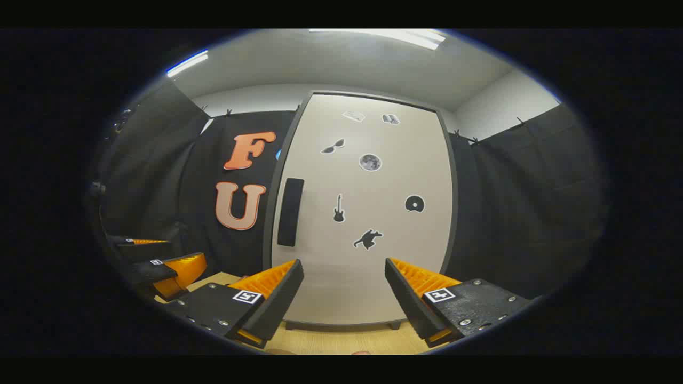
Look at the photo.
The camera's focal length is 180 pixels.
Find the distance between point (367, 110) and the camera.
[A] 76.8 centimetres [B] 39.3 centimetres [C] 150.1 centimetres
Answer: B
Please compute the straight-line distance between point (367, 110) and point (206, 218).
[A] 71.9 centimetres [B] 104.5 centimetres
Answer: B
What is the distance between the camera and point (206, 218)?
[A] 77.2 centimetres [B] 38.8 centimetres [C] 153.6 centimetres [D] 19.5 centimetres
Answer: A
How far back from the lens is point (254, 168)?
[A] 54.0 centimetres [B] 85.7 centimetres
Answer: B
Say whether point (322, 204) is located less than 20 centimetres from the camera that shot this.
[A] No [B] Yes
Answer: A
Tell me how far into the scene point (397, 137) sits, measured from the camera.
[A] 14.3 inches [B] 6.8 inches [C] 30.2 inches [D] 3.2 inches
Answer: A
